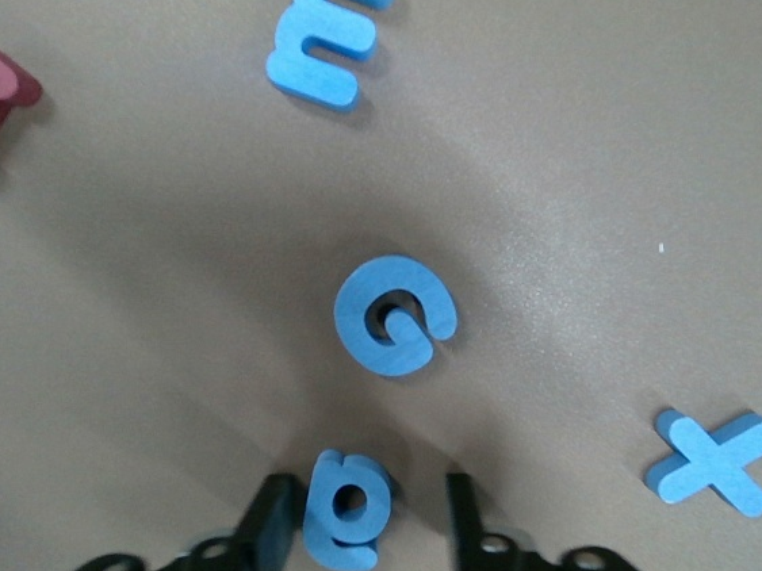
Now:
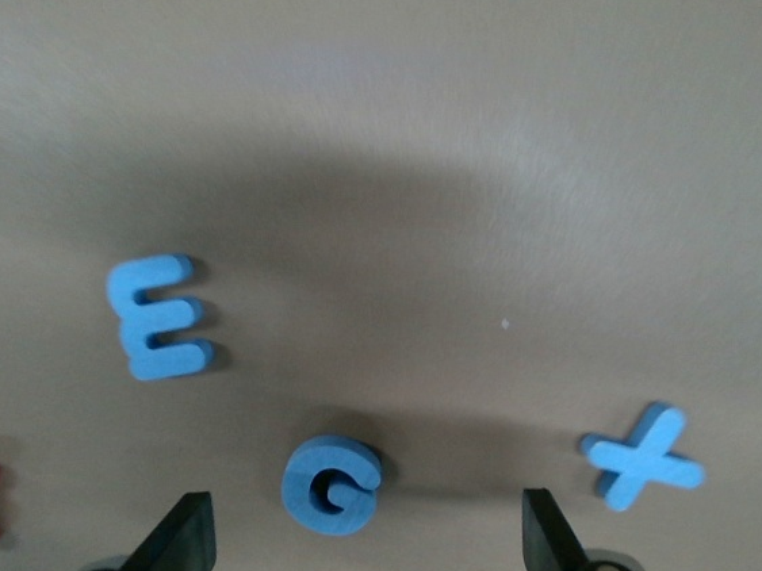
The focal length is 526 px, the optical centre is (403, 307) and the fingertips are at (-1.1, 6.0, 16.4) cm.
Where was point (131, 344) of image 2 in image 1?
[287, 35]
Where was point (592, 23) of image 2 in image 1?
out of view
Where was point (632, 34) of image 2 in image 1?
out of view
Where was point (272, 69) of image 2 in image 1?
out of view
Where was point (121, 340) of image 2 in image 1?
[279, 23]
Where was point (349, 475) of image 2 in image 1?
[422, 310]
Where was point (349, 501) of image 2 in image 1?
[407, 339]
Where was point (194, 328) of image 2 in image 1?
[358, 57]
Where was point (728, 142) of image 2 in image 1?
out of view
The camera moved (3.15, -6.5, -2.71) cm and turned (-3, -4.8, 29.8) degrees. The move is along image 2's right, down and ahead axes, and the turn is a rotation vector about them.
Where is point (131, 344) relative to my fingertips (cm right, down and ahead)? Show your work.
Match in image 1: (287, 35)
Lens distortion: small
Without the rotation = (287, 35) rotated by (3, 4.8, -29.8) degrees = (202, 91)
Disparity in y = 91 - 344 = -253 px
Pixels from centre = 91 - 307 = -216 px
Depth = (focal length · move down - pixels from centre · move ahead) / disparity = (526 · (-6.5) - (-216) · (-2.71)) / (-253) = (-3419 - 585.36) / (-253) = -4004.36 / (-253) = 15.8 cm
Right of the camera = (x - centre x) · depth / focal length = (131 - 403) · 15.8 / 526 = -8.2 cm
Down from the camera = (y - centre y) · depth / focal length = (344 - 307) · 15.8 / 526 = 1.1 cm
Offset = (right, down, depth) - fingertips = (-8.2, 1.1, 15.8) - (-1.1, 6.0, 16.4) = (-7.1, -4.9, -0.6) cm
Between the fingers? no
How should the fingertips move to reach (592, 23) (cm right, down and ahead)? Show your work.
Match in image 1: out of view, so can't triangulate
Depth by eye ≈ 14.5 cm
Right of the camera = (x - centre x) · depth / focal length = (592 - 403) · 14.5 / 526 = 5.2 cm
Down from the camera = (y - centre y) · depth / focal length = (23 - 307) · 14.5 / 526 = -7.8 cm
Offset = (right, down, depth) - fingertips = (5.2, -7.8, 14.5) - (-1.1, 6.0, 16.4) = (6.3, -13.8, -1.9) cm
Between the fingers? no
